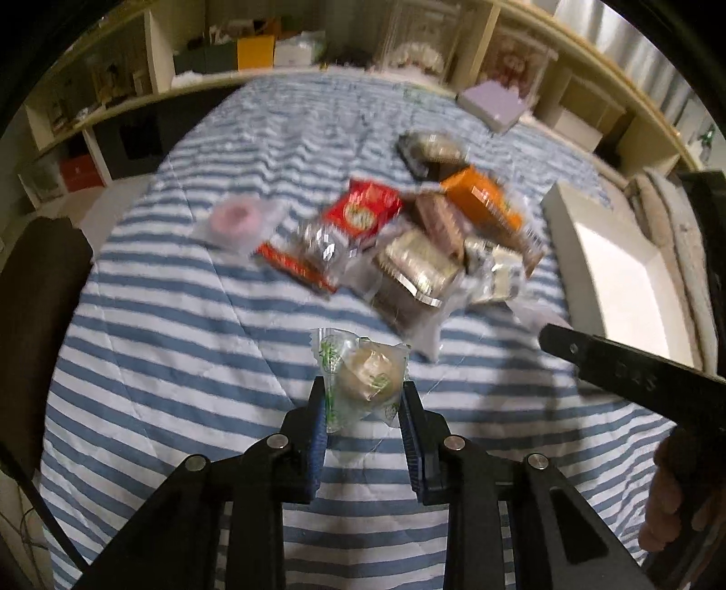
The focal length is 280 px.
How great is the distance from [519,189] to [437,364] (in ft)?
0.779

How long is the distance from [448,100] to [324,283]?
0.372 m

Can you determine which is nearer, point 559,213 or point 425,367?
point 425,367

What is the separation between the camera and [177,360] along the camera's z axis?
13.2 cm

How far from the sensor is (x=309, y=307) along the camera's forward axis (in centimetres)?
16.1

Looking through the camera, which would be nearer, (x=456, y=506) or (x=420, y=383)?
(x=456, y=506)

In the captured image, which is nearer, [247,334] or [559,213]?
[247,334]

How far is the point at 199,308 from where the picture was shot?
0.483ft

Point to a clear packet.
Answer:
[236, 220]

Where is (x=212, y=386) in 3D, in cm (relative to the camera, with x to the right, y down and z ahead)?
(-7.9, 4.0, 13.2)

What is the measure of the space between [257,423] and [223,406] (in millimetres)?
20

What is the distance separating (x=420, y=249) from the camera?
0.167 metres

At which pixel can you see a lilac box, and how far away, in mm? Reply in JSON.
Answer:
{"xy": [495, 102], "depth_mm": 303}

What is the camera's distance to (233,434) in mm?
123

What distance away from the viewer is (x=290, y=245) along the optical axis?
179mm

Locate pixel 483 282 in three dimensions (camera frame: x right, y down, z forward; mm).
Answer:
(80, -19, 173)

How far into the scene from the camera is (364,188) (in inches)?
7.83

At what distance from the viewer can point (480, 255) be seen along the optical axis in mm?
172
